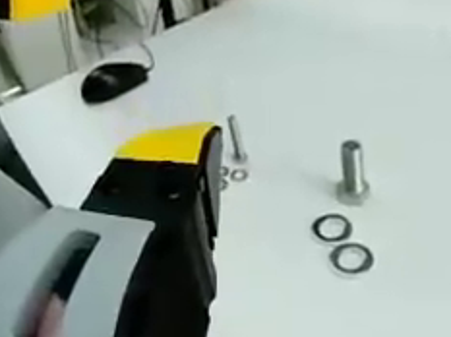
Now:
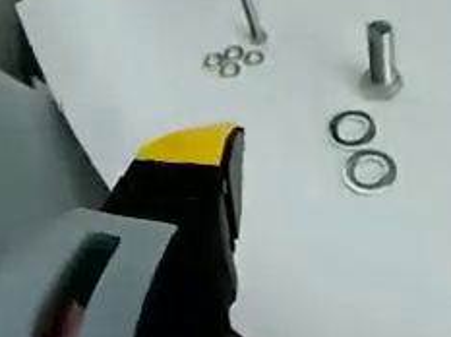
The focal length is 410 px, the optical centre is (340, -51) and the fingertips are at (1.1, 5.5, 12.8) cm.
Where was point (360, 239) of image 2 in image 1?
[349, 311]
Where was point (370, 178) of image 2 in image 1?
[351, 264]
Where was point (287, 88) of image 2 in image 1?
[271, 198]
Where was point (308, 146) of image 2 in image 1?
[294, 244]
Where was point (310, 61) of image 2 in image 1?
[290, 175]
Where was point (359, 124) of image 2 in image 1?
[337, 224]
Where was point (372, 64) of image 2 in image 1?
[346, 176]
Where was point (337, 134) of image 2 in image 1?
[319, 233]
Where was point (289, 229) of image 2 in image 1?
[285, 309]
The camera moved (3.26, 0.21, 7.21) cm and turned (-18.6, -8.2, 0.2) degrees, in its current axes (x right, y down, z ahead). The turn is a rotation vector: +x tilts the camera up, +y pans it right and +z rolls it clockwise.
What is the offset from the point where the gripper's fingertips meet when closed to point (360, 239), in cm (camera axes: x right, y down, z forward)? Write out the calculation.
In image 1: (349, 311)
Lens distortion: too large to triangulate
Estimated depth ≈ 20.3 cm
Right of the camera ≈ 1.3 cm
Down from the camera ≈ 17.6 cm
Offset = (right, down, depth) - fingertips = (1.3, 17.6, 20.3) - (1.1, 5.5, 12.8) = (0.2, 12.1, 7.5) cm
Between the fingers? no
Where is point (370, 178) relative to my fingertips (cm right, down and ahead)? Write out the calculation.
In image 1: (351, 264)
Lens distortion: too large to triangulate
Estimated depth ≈ 23.9 cm
Right of the camera ≈ 2.0 cm
Down from the camera ≈ 15.1 cm
Offset = (right, down, depth) - fingertips = (2.0, 15.1, 23.9) - (1.1, 5.5, 12.8) = (0.9, 9.6, 11.1) cm
Between the fingers? no
